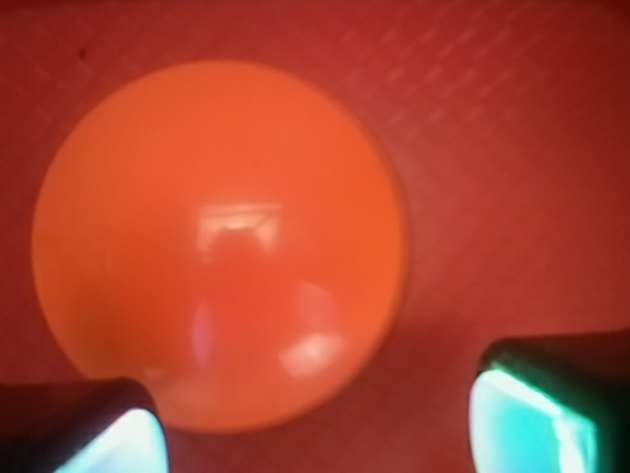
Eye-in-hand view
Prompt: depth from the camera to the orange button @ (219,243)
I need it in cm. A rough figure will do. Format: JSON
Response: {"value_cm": 8}

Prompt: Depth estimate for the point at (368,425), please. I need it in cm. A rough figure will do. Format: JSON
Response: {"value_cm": 11}

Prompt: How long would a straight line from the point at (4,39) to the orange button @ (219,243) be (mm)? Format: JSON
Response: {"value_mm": 84}

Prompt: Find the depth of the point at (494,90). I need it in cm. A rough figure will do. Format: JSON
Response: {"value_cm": 12}

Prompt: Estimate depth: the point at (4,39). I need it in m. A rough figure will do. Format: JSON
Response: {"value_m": 0.10}

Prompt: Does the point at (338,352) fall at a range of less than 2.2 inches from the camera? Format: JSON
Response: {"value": false}

